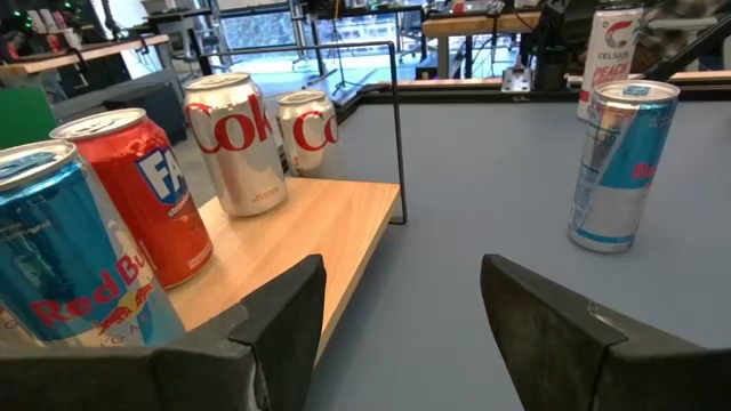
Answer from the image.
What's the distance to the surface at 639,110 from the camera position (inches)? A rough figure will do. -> Approx. 10 inches.
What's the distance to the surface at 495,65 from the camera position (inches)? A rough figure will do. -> Approx. 120 inches.
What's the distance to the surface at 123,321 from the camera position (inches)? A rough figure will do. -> Approx. 7 inches.
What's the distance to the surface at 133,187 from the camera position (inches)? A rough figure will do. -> Approx. 9 inches.
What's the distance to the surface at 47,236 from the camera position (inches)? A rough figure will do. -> Approx. 6 inches.
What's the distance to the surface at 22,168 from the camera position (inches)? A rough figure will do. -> Approx. 6 inches.
